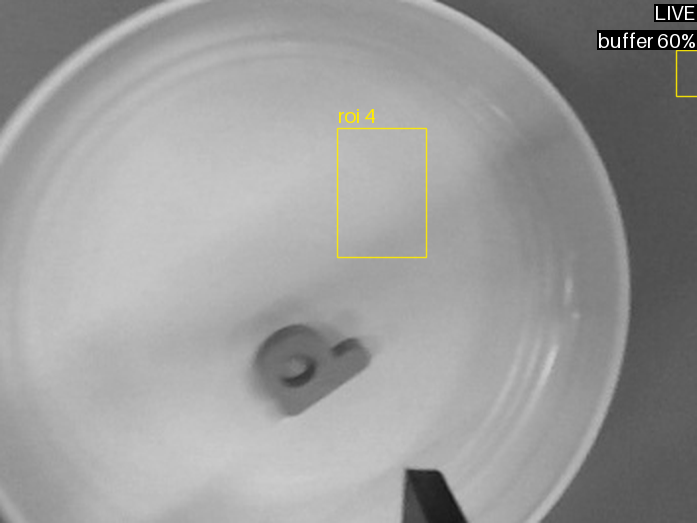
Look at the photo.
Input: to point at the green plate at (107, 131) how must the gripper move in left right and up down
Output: Left 2.8 cm; up 7.6 cm.
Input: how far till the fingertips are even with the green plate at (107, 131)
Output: 6.2 cm.
